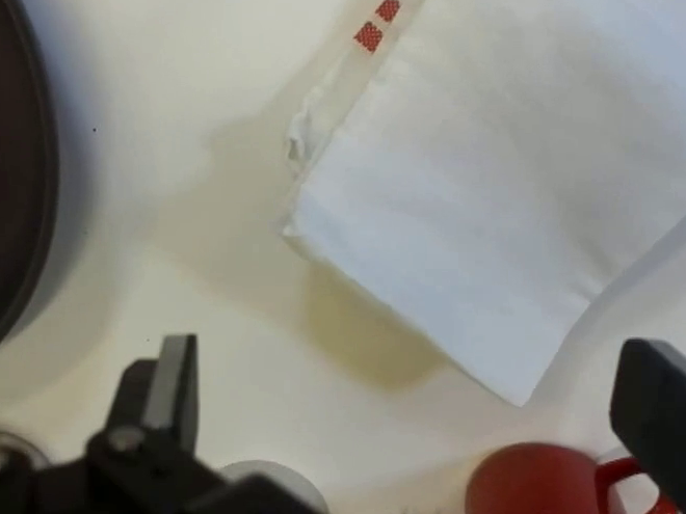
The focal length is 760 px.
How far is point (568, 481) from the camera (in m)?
0.371
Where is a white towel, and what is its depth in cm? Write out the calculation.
Position in the image: (520, 133)
Endpoints: (377, 299), (627, 4)
Size in pixels = √((627 - 377)² + (299 - 4)²) = 387 px
Real size ≈ 16.3 cm
Distance = focal length × real size / size in pixels = 760 × 16.3 / 387 = 32.0 cm
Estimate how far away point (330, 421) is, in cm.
43.4
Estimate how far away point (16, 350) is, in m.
0.461
